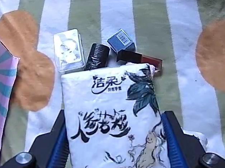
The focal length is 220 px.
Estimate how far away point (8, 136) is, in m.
0.36
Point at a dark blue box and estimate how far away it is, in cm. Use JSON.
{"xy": [122, 41], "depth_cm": 40.5}
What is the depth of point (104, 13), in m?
0.46
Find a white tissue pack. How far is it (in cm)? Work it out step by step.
Location: (118, 132)
Opposite edges: (66, 135), (162, 122)
Size in the image = sqrt((162 - 66)^2 + (135 - 122)^2) = 97 px
Physical size ≈ 4.6 cm
Distance from the camera = focal length * physical size / size in the image = 220 * 4.6 / 97 = 10.4 cm
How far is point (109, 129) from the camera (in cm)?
9.8
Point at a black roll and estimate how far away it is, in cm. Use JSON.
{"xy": [98, 56], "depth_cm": 40.5}
